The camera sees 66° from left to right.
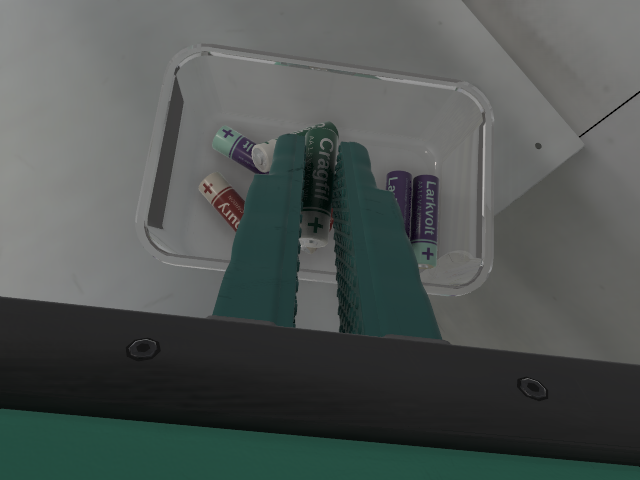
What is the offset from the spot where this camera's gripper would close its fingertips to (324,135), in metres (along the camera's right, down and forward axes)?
(0.002, -0.013, 0.001)

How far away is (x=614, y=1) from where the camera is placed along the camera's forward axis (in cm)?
28.1

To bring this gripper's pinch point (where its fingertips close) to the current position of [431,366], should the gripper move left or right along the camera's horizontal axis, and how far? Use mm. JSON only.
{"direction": "right", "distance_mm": 18}

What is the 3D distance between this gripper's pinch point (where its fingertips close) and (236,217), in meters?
0.063

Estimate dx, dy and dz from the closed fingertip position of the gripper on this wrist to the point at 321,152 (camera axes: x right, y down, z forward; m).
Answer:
(0.001, -0.005, -0.002)

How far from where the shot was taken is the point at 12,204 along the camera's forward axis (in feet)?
0.842

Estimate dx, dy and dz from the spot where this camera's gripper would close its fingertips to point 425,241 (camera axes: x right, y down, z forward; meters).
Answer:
(0.055, 0.032, 0.049)

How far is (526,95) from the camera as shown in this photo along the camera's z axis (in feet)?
1.000

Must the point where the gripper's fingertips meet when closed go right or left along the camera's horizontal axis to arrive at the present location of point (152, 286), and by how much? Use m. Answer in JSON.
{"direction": "left", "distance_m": 0.085}

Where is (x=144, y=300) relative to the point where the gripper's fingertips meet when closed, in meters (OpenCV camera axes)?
(-0.088, 0.061, 0.045)

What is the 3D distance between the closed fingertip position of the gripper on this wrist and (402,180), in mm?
71

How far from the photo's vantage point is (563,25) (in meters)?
0.317

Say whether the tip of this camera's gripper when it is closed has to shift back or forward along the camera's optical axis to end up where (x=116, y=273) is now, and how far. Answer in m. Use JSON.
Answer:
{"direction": "forward", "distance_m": 0.047}

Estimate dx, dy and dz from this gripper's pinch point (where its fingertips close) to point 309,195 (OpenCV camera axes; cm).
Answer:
(-0.4, 1.3, -0.8)

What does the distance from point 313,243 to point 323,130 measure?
0.049m

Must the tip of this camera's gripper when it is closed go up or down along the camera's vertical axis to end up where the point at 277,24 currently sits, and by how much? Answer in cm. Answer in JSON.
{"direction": "up", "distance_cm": 9.9}

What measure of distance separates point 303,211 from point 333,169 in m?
0.024

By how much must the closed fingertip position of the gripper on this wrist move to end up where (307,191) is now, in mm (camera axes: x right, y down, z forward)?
(-5, 11, -6)

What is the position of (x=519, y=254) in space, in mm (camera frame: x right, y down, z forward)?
(206, 15, 514)

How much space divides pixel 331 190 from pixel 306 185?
11mm
